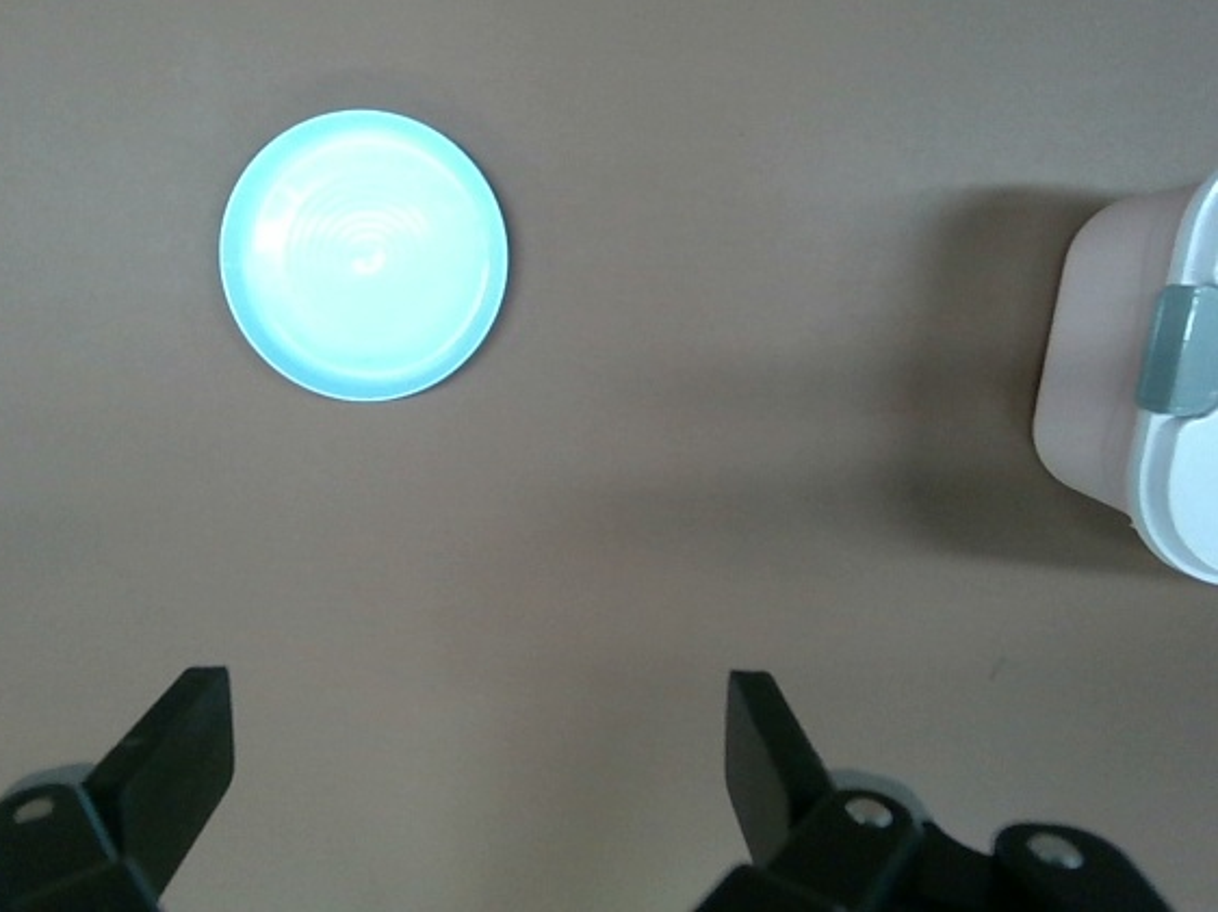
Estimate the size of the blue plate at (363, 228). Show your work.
True span ≈ 18.6 cm
Opposite edges: (363, 111), (363, 399)
Span in the image = 399 - 111 = 288 px
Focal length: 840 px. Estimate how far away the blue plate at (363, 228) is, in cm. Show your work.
Distance from the camera = focal length · true span / span in the image = 840 · 18.6 / 288 = 54.3 cm
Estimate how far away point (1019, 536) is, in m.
0.588
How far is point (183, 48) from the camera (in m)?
0.541
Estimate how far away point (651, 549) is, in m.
0.588
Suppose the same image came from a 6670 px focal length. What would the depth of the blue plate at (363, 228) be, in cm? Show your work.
Distance from the camera = focal length · true span / span in the image = 6670 · 18.6 / 288 = 430.8 cm
